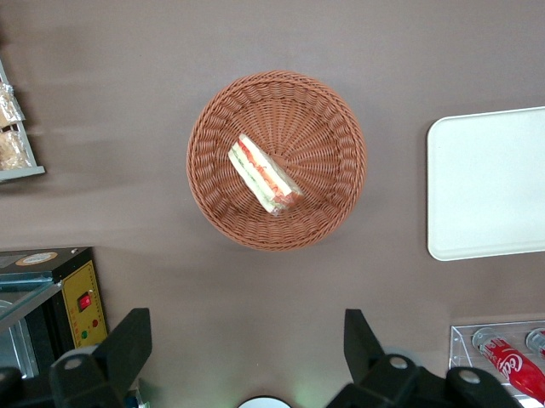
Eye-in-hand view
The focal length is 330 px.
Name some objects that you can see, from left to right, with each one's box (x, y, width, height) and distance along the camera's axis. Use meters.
white metal rack: [0, 60, 45, 123]; 0.540 m
wrapped bread: [0, 131, 32, 39]; 0.562 m
round wicker basket: [186, 71, 180, 180]; 0.564 m
wrapped sandwich: [228, 134, 75, 81]; 0.487 m
white rectangular tray: [427, 107, 118, 154]; 0.591 m
clear plastic bin: [449, 320, 96, 88]; 0.676 m
red soda bottle: [472, 327, 73, 77]; 0.569 m

